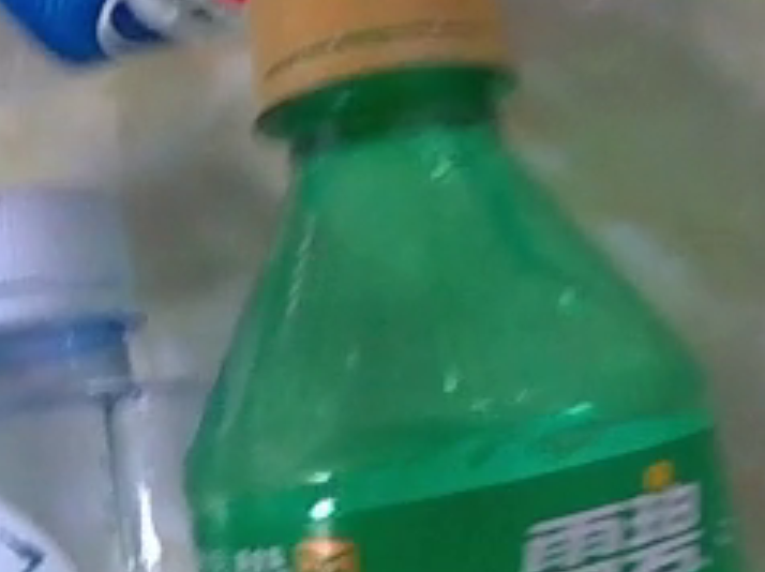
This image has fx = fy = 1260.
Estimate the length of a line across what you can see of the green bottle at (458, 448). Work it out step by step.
Physical size ≈ 5.4 cm
Endpoints: (192, 488), (707, 412)
Size in pixels = √((707 − 192)² + (488 − 412)²) = 521 px
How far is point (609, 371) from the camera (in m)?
0.127
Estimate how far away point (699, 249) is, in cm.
17.3
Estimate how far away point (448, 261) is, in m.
0.133
